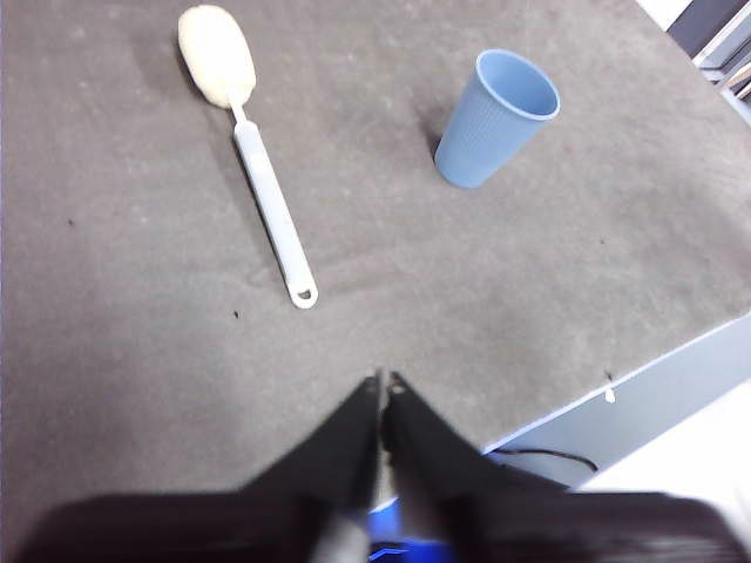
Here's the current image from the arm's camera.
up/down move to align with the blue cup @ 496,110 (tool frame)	Up: 50 millimeters.
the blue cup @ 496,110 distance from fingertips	364 millimeters.
